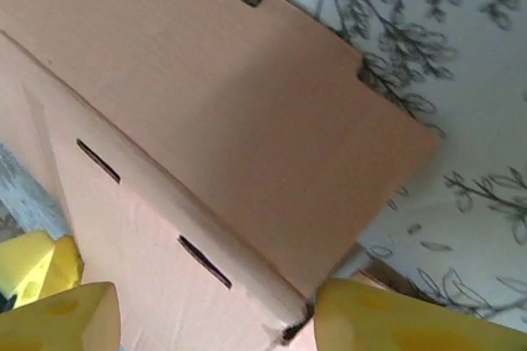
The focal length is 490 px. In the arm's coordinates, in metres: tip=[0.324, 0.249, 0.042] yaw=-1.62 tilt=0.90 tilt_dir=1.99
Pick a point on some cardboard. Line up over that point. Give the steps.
Cardboard: at (217, 153)
Spot straight below the gripper: (266, 261)
Offset right in the picture ≈ -0.018 m
Offset up in the picture ≈ 0.016 m
Picture right, in the arm's axes = (cos(yaw), sin(yaw)) = (cos(-1.62), sin(-1.62)) = (-0.049, -0.999)
Picture up, in the arm's axes = (-sin(yaw), cos(yaw)) = (0.999, -0.049)
Move = offset right × picture right + offset up × picture up = -0.018 × (-0.049, -0.999) + 0.016 × (0.999, -0.049) = (0.017, 0.017) m
New position = tip + move = (0.324, 0.249) + (0.017, 0.017) = (0.341, 0.266) m
Distance to move = √(0.017² + 0.017²) = 0.024 m
Already lined up (within 0.02 m)? 0.024 ≥ 0.02, so no
